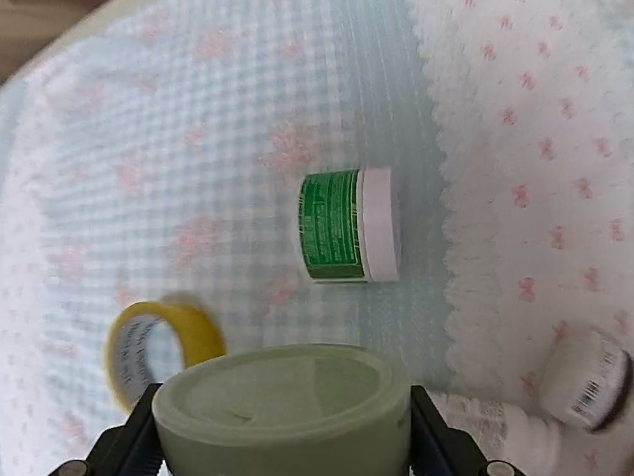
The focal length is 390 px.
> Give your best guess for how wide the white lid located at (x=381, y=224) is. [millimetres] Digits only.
21
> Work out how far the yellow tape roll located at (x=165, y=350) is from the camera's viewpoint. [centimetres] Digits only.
31.9
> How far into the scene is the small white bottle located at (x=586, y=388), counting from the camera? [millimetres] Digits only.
155
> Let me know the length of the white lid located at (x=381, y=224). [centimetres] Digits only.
6.3
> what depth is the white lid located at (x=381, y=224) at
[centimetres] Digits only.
19.8
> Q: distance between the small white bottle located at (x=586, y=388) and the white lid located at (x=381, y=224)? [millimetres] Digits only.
144
